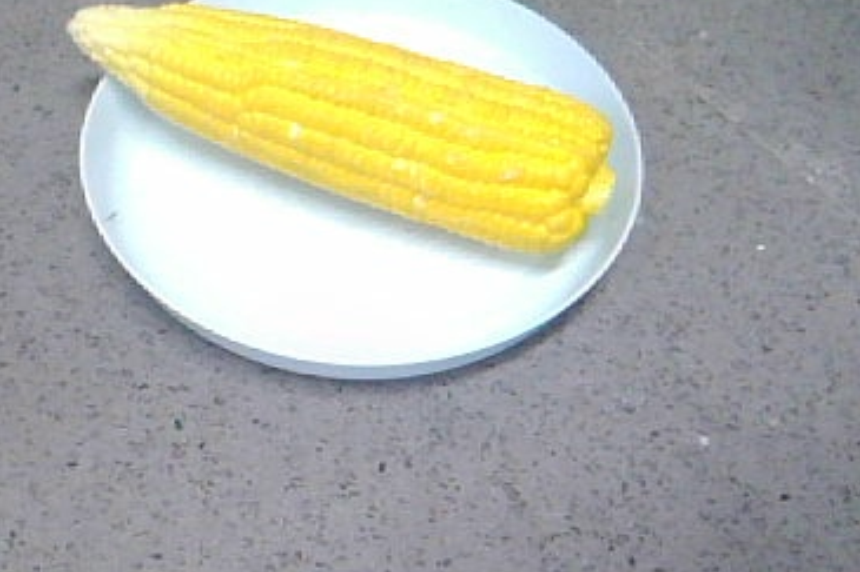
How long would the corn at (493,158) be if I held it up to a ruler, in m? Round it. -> Roughly 0.18 meters
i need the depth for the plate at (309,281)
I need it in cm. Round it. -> Roughly 37 centimeters
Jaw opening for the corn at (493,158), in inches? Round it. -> Roughly 2 inches
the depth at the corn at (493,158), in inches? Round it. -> Roughly 14 inches
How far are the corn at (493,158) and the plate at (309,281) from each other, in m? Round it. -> Roughly 0.07 meters
